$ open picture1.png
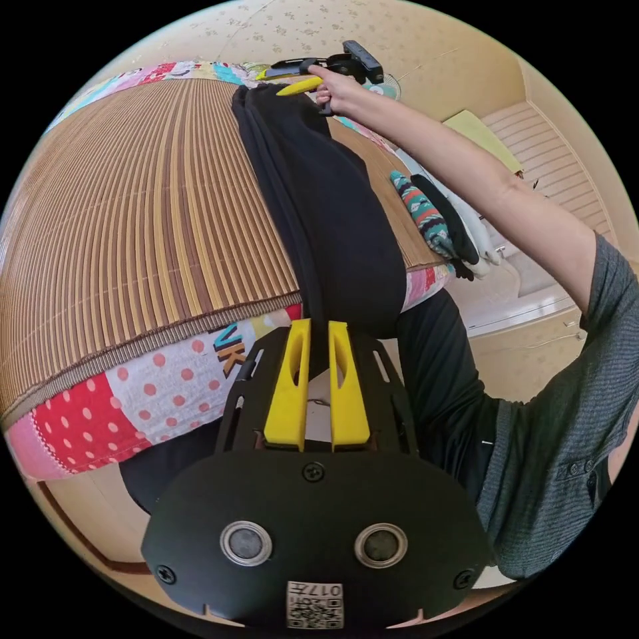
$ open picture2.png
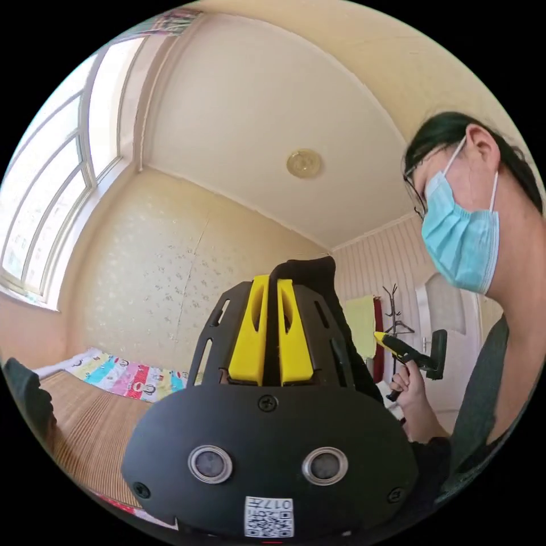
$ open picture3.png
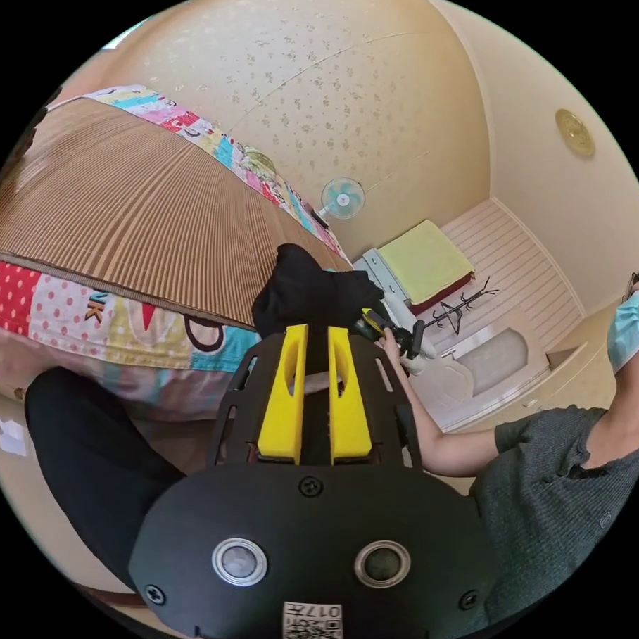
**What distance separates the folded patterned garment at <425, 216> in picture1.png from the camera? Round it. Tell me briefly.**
67 cm from the camera.

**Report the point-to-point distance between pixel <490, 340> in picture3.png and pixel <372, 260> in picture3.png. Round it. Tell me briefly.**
It comes to 231 cm.

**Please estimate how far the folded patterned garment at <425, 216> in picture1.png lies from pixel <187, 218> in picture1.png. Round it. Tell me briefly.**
That's roughly 88 cm.

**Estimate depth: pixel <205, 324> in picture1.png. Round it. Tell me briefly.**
The depth is 16 cm.

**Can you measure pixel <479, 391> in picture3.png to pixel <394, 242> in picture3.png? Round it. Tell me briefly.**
It's about 280 cm.

